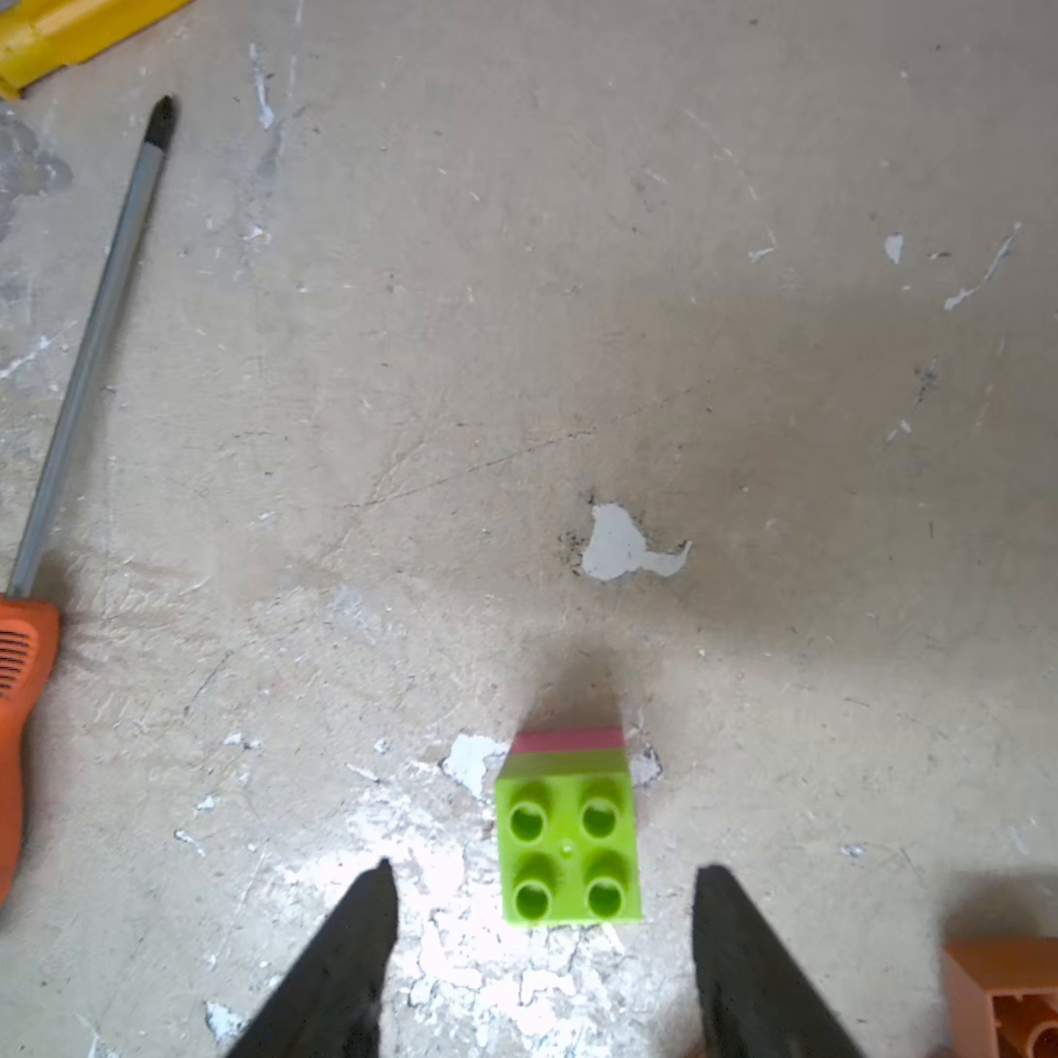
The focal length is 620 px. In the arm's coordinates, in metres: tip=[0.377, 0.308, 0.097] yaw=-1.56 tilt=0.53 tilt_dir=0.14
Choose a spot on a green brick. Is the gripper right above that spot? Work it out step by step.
Green brick: at (570, 862)
Going straight down, the gripper lands at: (558, 803)
Gap right in the image ≈ 0.003 m
Gap up in the image ≈ -0.013 m
Image right, in the arm's axes = (cos(yaw), sin(yaw)) = (cos(-1.56), sin(-1.56)) = (0.011, -1.000)
Image up, in the arm's axes = (-sin(yaw), cos(yaw)) = (1.000, 0.011)
Move = gap right × image right + gap up × image up = 0.003 × (0.011, -1.000) + (-0.013) × (1.000, 0.011) = (-0.013, -0.003) m
New position = tip + move = (0.377, 0.308) + (-0.013, -0.003) = (0.364, 0.305) m
Length of the move = √((-0.013)² + (-0.003)²) = 0.013 m
Lined up (within 0.02 m)? 0.013 < 0.02, so yes
